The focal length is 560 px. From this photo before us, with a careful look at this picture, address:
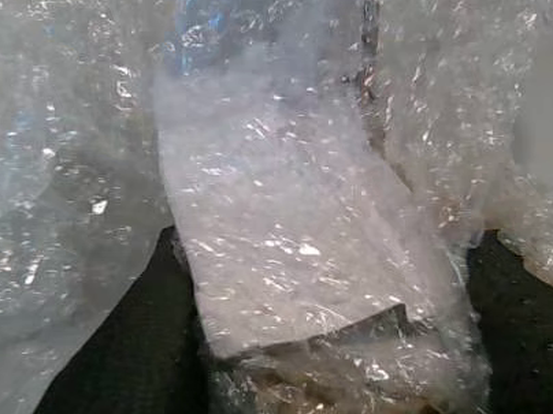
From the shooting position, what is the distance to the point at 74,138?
10.2 centimetres

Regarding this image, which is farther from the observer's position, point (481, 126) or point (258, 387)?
point (481, 126)

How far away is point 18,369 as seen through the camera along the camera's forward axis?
9.4 cm

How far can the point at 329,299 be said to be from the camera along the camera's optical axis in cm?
7.2

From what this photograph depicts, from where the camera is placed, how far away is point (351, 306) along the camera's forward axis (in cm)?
7.1

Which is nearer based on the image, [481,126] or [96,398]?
[96,398]

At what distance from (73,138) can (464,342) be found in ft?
0.244

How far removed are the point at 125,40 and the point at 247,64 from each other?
2.6 centimetres

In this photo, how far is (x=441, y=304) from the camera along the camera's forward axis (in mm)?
72

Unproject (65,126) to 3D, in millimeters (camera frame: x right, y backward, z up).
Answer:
(-38, -102, 15)

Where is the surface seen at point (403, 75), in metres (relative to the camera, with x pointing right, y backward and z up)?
(0.022, -0.096, 0.023)

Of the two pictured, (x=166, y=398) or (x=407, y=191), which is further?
(x=407, y=191)

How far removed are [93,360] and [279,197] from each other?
0.106 feet

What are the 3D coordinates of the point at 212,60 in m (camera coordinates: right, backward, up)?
(-0.011, -0.093, 0.024)

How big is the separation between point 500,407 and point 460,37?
0.063 m

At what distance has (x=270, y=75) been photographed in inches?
3.60

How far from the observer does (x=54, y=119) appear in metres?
0.103

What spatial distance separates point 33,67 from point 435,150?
74mm

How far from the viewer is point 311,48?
93 millimetres

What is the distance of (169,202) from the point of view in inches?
3.37

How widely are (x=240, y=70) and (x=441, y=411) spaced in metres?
0.060
